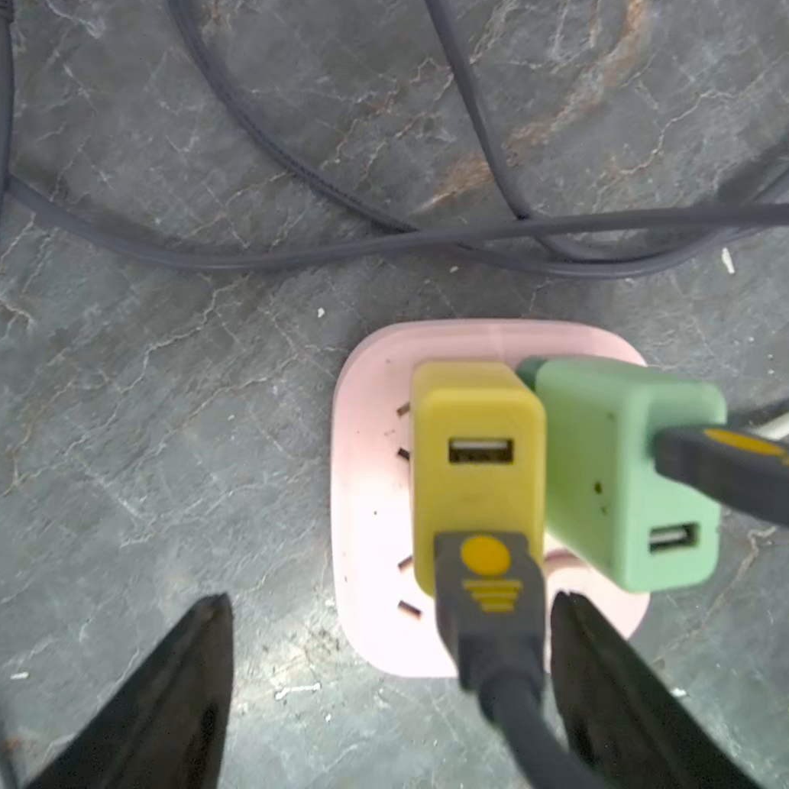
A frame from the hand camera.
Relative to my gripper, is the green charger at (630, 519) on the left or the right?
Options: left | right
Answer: right
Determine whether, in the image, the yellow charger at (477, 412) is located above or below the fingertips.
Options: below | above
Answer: above
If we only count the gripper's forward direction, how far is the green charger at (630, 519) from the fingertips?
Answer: 0.013 metres
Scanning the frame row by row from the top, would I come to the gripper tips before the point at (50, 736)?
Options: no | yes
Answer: yes
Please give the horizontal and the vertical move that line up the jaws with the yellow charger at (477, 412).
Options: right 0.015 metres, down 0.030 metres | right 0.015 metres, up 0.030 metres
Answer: right 0.015 metres, up 0.030 metres
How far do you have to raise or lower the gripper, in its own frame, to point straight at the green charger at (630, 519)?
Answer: up 0.010 metres
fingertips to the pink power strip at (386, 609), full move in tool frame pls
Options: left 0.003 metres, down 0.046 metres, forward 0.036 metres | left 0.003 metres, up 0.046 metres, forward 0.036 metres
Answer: left 0.003 metres, down 0.046 metres, forward 0.036 metres
